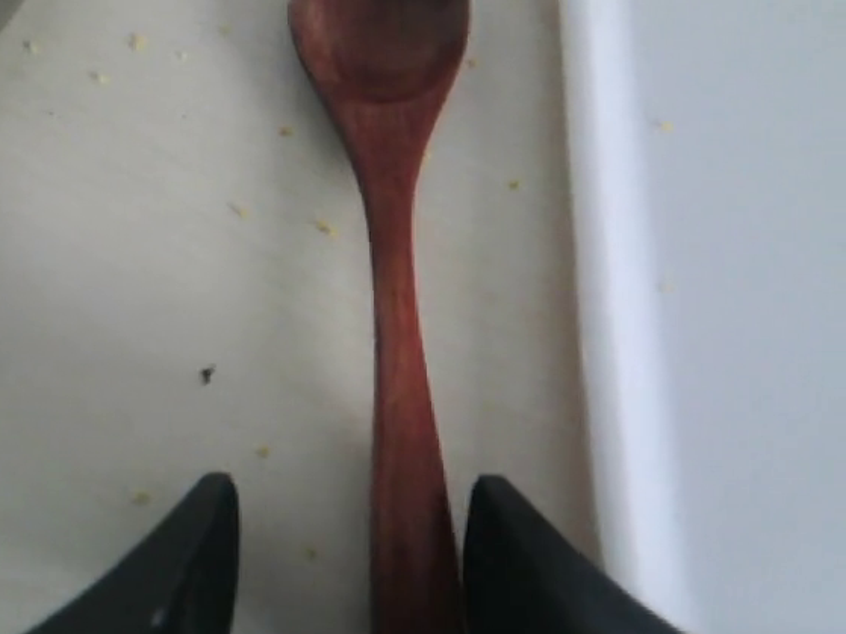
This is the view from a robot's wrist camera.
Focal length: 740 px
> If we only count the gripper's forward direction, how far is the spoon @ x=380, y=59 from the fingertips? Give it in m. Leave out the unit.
0.069
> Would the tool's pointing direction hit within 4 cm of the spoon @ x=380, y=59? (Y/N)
N
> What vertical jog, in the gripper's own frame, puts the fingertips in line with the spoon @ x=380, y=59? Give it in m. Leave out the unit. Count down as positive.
-0.070
